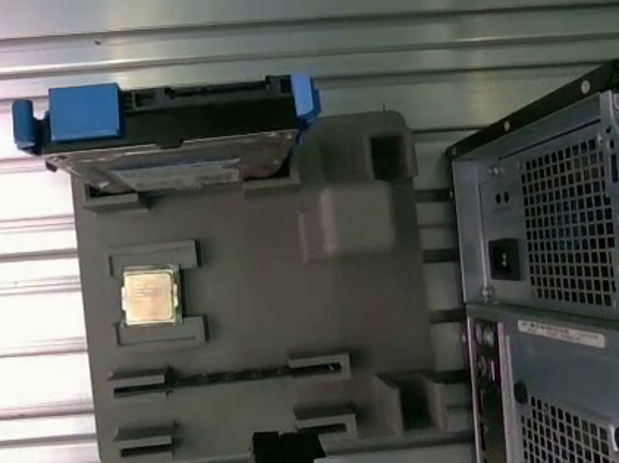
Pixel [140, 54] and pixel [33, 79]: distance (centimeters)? 7.2 cm.
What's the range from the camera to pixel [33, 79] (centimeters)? 36.3 cm.
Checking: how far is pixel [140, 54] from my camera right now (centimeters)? 37.3 cm.
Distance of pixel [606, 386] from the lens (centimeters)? 24.5 cm.
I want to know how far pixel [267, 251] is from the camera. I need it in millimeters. 368 mm.
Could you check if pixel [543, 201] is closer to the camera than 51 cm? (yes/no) Yes.
